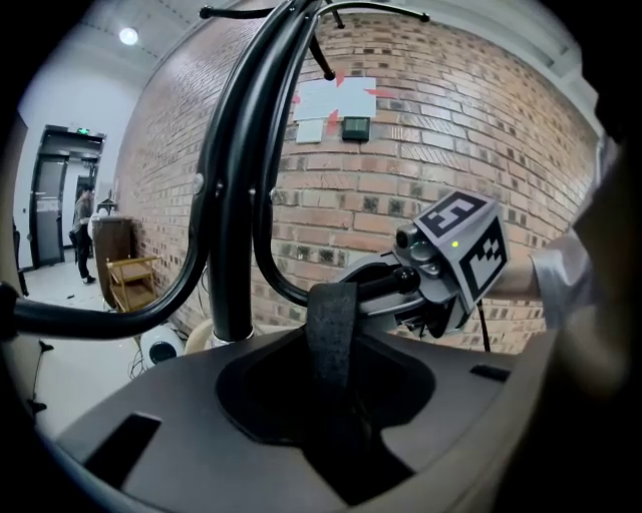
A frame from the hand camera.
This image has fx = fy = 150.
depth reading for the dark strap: 94 mm
